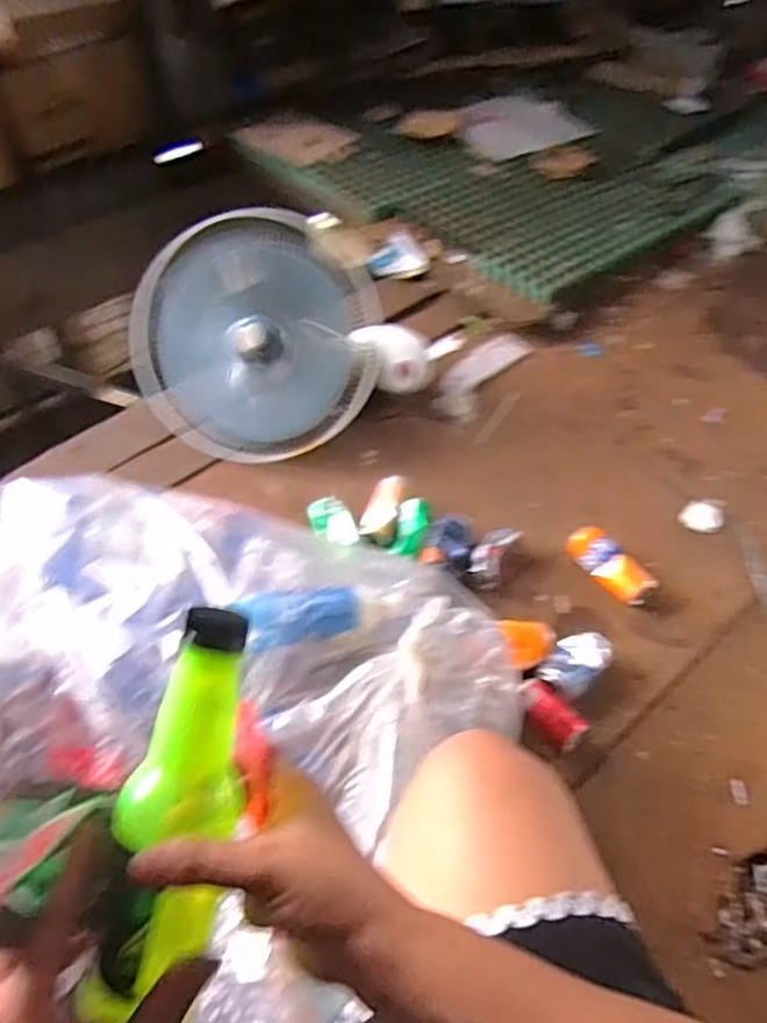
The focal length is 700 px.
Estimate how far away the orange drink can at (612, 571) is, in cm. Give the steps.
Edge pixels: (572, 533), (646, 599)
True size ~ 16.8 cm
Size in pixels = sqrt((646 - 572)**2 + (599 - 533)**2) = 99 px
Depth = focal length * true size / size in pixels = 700 * 16.8 / 99 = 118.8 cm
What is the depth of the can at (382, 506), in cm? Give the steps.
Edge pixels: (396, 474), (373, 543)
True size ~ 12.9 cm
Size in pixels = sqrt((396 - 373)**2 + (543 - 474)**2) = 73 px
Depth = focal length * true size / size in pixels = 700 * 12.9 / 73 = 123.7 cm
